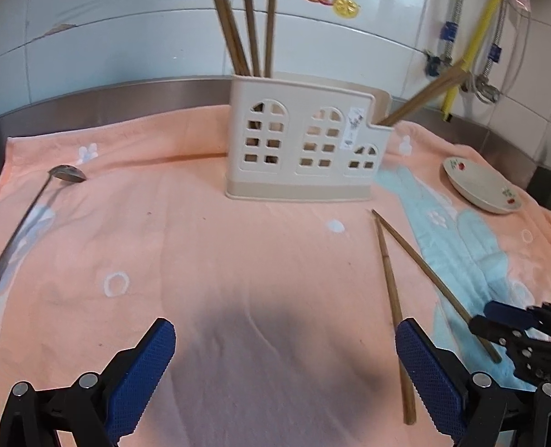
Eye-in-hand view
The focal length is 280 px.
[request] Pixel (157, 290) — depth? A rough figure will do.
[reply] 211 mm
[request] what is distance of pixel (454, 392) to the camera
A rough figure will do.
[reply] 58 mm
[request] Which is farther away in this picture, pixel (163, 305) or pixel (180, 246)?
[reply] pixel (180, 246)
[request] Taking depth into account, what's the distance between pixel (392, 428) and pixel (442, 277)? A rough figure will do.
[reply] 181 mm
